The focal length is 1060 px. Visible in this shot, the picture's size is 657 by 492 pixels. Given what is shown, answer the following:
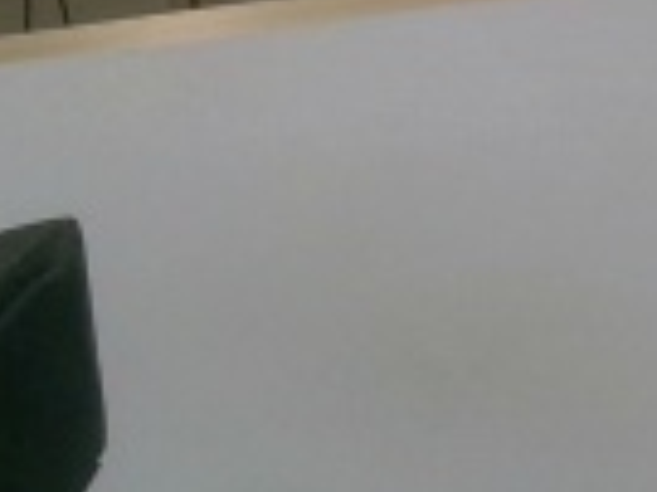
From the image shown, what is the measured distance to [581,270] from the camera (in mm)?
291

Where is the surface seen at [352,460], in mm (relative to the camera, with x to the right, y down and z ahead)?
(6, 47, 235)

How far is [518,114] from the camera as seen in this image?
0.374 metres

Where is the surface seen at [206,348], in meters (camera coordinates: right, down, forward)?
(-0.029, 0.025, 0.271)

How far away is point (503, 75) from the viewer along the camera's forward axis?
0.403 m

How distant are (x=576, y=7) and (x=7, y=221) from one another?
0.261 m

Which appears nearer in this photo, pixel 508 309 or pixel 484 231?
pixel 508 309

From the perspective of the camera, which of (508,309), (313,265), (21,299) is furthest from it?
(313,265)

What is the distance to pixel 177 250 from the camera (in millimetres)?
310

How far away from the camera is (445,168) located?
13.56 inches

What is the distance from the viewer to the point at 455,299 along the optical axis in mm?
284

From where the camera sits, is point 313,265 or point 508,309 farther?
point 313,265

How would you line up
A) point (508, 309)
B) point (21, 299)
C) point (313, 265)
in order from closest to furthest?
point (21, 299) → point (508, 309) → point (313, 265)

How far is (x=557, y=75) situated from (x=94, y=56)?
18.1 centimetres

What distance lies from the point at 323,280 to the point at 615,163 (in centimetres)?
11.3

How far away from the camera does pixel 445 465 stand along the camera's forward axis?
0.760 feet

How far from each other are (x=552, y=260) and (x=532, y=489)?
0.089m

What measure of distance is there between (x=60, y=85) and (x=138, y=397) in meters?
0.184

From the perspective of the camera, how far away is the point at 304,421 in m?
0.247

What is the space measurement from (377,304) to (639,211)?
0.092m

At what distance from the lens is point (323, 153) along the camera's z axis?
0.356 m

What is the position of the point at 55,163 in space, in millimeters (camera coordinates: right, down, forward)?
(-87, -27, 356)
